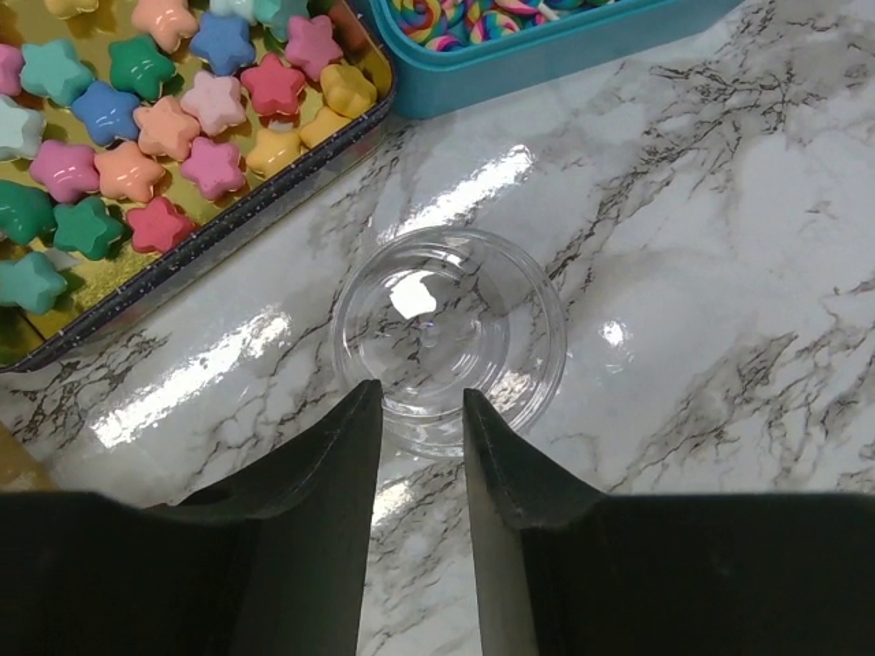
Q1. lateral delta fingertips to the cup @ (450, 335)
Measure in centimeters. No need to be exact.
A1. From here, 1 cm right.

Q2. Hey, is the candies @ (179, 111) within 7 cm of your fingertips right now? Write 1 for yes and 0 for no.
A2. 0

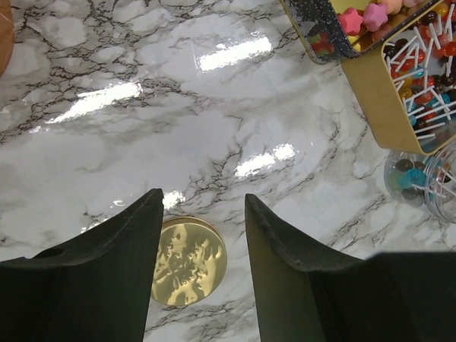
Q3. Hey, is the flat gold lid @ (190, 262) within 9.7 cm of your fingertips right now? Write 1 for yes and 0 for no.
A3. 0

